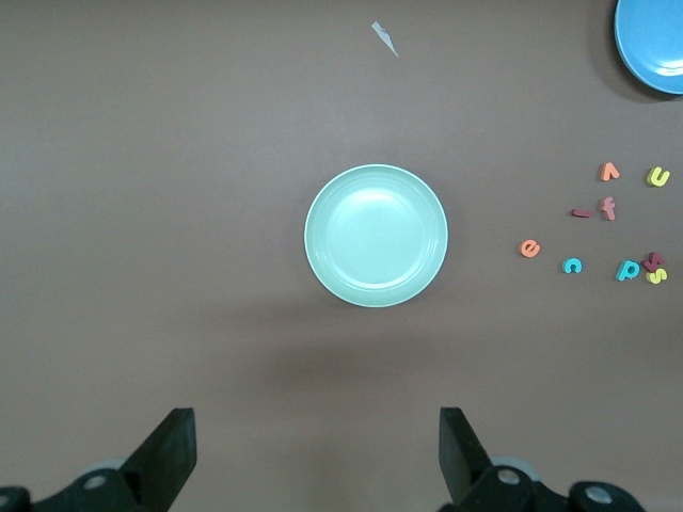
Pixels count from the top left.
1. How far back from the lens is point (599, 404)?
63.5 centimeters
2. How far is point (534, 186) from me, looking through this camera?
58.9 centimeters
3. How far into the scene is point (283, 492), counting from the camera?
64.6 centimeters
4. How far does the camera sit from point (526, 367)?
62.5 centimeters
